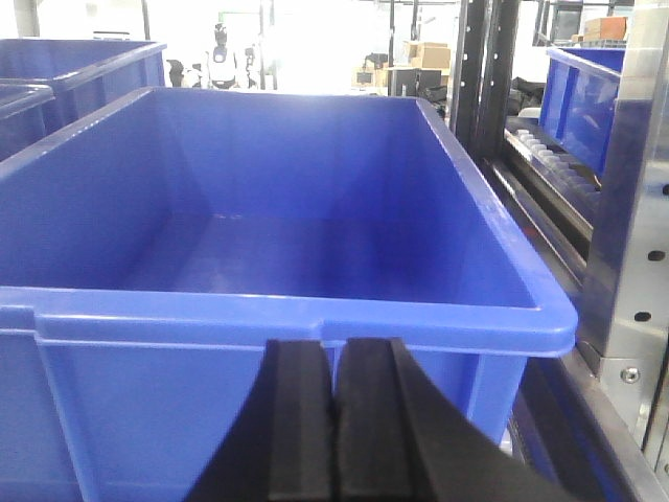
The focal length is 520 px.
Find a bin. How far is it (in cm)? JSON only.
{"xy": [583, 75], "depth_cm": 94.7}
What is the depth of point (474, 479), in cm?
7.7
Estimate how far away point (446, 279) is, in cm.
42.0
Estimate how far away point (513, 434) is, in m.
0.46
